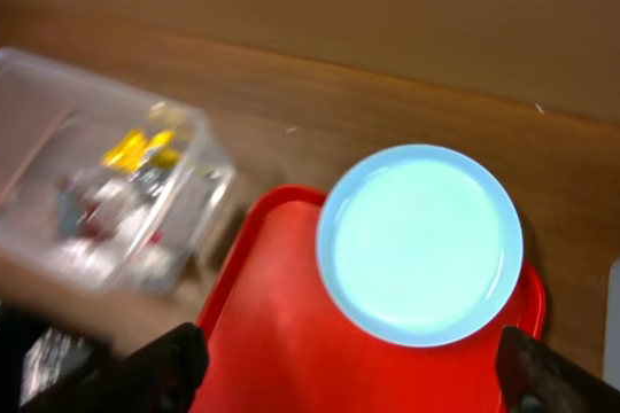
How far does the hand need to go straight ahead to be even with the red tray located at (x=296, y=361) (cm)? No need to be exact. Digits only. 19
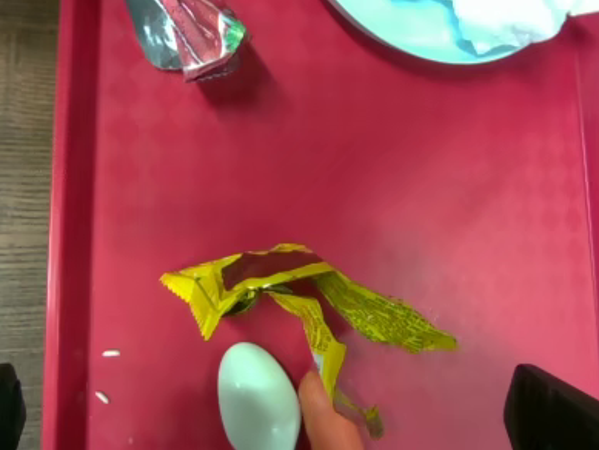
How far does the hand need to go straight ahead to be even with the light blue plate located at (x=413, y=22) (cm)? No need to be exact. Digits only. 20
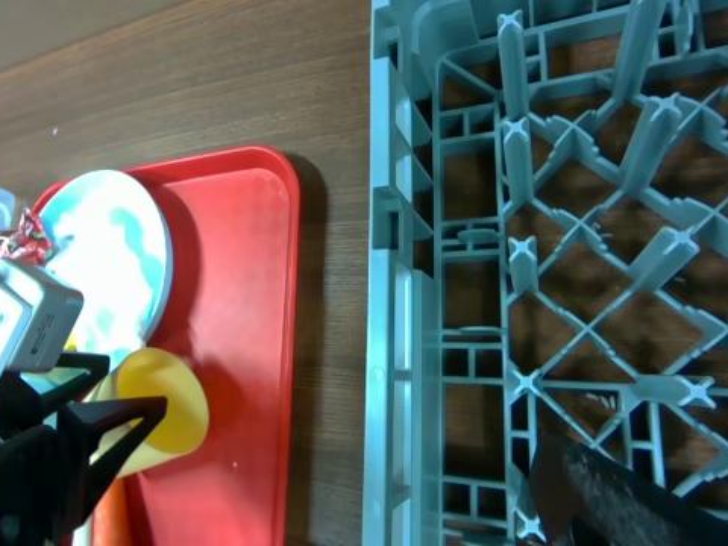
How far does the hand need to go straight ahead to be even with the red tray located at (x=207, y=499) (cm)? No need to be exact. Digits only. 17
